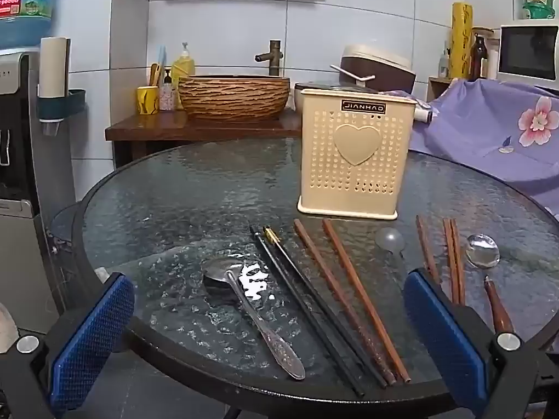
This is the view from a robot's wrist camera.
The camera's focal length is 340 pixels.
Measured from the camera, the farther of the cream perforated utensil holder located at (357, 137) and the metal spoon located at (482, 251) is the cream perforated utensil holder.
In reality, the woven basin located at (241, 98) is 13.8cm wide.
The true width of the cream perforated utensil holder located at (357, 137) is 13.1cm.
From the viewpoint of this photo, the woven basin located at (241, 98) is 99.6cm away.
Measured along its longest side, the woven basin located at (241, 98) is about 35.4cm.
